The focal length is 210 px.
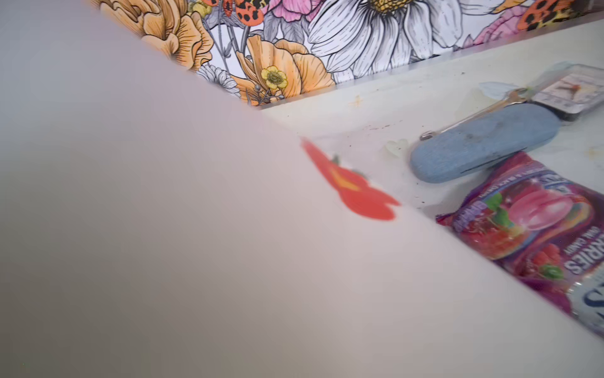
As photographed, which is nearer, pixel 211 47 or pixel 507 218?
pixel 507 218

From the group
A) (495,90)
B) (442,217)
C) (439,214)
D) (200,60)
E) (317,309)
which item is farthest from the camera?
(200,60)

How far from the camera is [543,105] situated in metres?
0.273

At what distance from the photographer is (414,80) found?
395mm

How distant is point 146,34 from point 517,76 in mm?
713

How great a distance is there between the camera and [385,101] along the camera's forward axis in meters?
0.400

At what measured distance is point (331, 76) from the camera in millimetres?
491

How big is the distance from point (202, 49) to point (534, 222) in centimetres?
63.0

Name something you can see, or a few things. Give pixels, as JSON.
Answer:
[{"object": "bag wall", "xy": [164, 229]}]

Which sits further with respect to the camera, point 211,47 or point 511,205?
point 211,47

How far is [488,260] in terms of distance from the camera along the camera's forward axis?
227mm

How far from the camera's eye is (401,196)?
0.310 meters

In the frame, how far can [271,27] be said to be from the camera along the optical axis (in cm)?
42.4

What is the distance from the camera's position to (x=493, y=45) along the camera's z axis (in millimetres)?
372

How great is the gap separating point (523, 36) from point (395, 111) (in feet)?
0.769

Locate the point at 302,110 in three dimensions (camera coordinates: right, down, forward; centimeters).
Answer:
(1.5, -19.0, 48.2)

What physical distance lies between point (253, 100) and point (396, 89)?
36.7 centimetres

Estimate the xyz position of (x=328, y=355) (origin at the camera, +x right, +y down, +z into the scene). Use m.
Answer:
(0.012, 0.054, 0.078)
